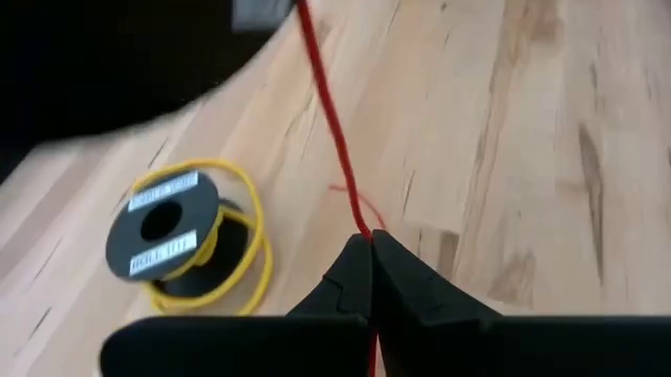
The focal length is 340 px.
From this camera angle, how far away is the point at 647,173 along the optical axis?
0.626 feet

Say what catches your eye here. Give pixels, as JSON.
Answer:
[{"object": "red cord", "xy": [337, 134]}]

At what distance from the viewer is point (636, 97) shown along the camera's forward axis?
216mm

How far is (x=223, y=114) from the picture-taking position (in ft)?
0.90

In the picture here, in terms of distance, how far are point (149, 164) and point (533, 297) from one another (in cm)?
27.0

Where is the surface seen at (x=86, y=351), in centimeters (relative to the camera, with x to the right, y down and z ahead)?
(-14.7, 9.3, 19.6)

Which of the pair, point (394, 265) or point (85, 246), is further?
point (85, 246)

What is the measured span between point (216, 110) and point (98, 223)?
0.12 meters

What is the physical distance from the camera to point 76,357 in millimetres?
195

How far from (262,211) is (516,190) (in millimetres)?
157

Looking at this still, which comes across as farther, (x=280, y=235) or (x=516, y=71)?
(x=516, y=71)

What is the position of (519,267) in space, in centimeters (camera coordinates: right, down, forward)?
(9.6, 4.0, 17.8)

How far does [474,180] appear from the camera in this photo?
0.21 metres

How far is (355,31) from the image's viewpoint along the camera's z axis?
0.30 metres

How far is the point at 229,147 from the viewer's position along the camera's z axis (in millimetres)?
255

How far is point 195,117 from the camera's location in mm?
277

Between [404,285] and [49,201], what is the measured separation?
30.2 cm

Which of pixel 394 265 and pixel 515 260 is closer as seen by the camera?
pixel 394 265
